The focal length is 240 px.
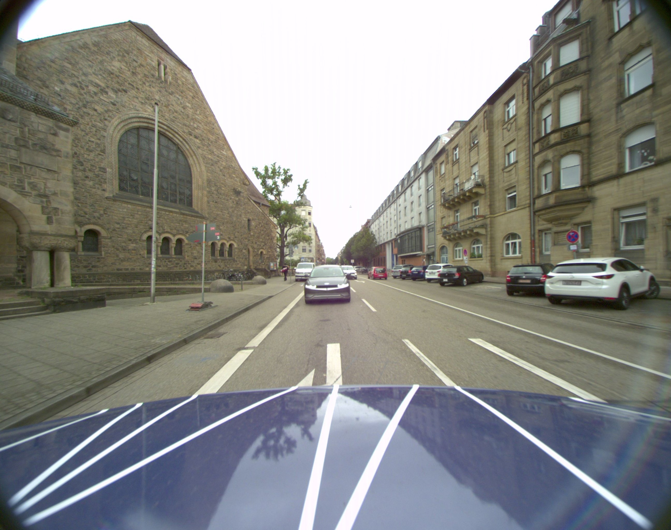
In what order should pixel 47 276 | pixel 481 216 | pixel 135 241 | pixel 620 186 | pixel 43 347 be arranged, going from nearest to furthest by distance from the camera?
1. pixel 43 347
2. pixel 47 276
3. pixel 620 186
4. pixel 135 241
5. pixel 481 216

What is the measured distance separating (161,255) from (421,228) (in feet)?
109

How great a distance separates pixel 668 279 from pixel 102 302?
2221 cm

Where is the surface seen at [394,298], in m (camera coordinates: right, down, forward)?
(2.94, 1.57, 12.05)

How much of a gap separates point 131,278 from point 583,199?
2825cm

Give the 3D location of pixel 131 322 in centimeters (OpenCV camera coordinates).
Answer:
(-589, 155, 675)

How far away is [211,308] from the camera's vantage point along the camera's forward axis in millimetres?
8915

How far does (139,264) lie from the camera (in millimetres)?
16522

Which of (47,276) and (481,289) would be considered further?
(481,289)

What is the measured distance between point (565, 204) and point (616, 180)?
2.11m

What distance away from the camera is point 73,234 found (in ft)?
28.2

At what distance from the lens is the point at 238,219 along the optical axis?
24.8 metres

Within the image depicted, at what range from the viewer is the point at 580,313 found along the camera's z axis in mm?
7897

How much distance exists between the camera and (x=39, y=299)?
7.15 m

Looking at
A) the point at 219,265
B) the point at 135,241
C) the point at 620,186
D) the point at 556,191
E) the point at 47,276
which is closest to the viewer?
the point at 47,276

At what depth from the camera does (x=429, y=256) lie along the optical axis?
117 ft

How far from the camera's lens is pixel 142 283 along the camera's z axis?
16.6m

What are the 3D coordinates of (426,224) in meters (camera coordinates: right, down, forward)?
(13.55, -6.45, 35.47)

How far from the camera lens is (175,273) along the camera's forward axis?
18660mm

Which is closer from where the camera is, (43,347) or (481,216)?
(43,347)

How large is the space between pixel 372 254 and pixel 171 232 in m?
51.6

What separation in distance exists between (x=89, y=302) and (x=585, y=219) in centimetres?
2305

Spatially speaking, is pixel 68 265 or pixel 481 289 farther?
pixel 481 289
